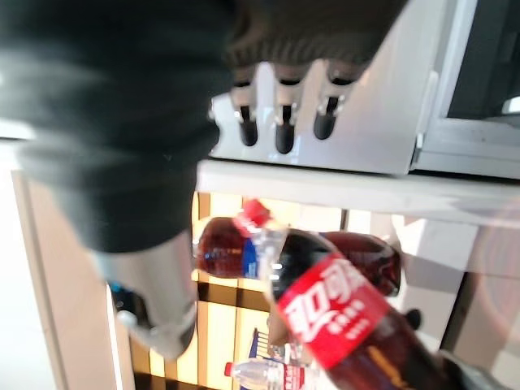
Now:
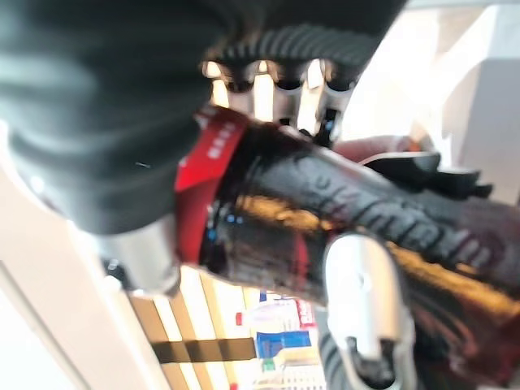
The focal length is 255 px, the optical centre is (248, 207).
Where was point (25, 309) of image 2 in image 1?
[43, 315]
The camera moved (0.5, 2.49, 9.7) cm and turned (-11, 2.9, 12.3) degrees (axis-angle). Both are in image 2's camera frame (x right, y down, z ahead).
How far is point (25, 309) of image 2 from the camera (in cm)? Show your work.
In image 1: (43, 315)
Lens distortion: small
With the camera's turn undone = (43, 315) rotated by (11, -2.9, -12.3) degrees = (60, 304)
Shift in x = 60 - 25 = 35 px
Pixels from centre = 60 - 248 = -188 px
Depth = (focal length × move right - pixels from centre × move ahead) / shift = (255 × 0.5 - (-188) × 9.7) / 35 = (127.5 - (-1823.6)) / 35 = 1951.1 / 35 = 55.7 cm
